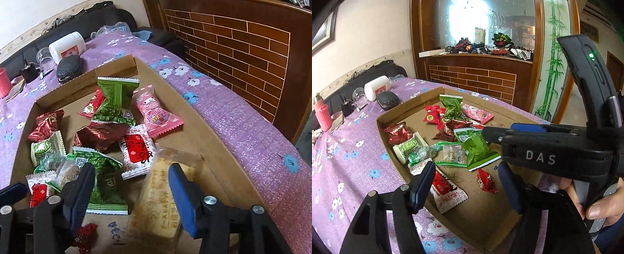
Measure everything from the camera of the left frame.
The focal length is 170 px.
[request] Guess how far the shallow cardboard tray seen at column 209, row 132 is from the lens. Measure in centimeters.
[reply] 14.1
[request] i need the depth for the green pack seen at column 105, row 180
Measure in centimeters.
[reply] 13.4
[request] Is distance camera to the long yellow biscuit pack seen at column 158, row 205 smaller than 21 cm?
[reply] Yes
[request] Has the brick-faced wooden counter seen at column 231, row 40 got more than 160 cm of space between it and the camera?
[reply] No
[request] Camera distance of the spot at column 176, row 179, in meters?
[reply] 0.106
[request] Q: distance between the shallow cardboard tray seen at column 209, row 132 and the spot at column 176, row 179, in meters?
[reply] 0.055
